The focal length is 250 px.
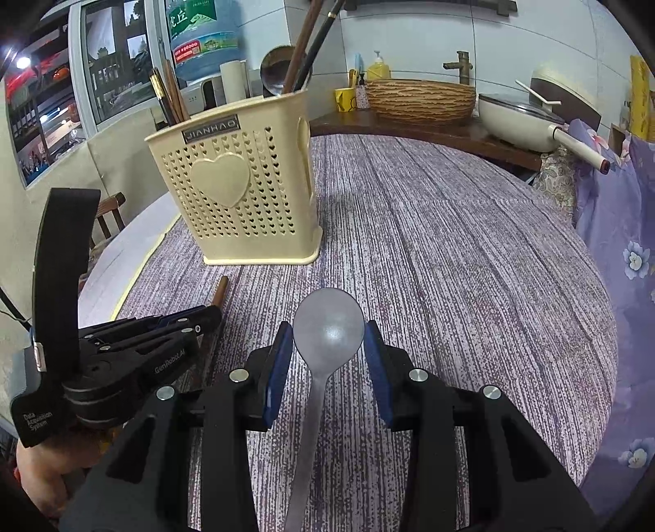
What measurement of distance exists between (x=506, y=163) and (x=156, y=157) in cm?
74.4

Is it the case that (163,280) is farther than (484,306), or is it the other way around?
(163,280)

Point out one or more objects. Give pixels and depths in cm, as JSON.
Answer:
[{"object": "pan", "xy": [520, 123], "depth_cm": 41.4}, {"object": "grey spoon", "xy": [328, 327], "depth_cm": 11.8}, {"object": "purple-patterned tablecloth", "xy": [450, 246], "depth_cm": 23.8}]

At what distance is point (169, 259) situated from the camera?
278mm

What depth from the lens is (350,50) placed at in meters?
0.833

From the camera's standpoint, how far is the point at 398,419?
63 mm

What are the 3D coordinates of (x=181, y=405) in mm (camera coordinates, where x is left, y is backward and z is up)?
(47, -61, -45)

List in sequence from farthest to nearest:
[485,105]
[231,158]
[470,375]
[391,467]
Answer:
[485,105]
[231,158]
[470,375]
[391,467]

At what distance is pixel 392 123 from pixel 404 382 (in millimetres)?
765

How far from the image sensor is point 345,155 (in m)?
0.458

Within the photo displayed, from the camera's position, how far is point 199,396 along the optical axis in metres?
0.067

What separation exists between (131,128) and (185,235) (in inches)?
31.65

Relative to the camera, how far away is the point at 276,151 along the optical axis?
0.165m

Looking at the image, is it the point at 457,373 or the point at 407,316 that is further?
the point at 407,316

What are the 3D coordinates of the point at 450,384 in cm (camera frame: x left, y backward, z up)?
(-8.1, -13.9, -7.9)

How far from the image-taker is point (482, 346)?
0.154 meters

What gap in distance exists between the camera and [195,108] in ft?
2.038

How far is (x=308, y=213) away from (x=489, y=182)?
12.77 inches
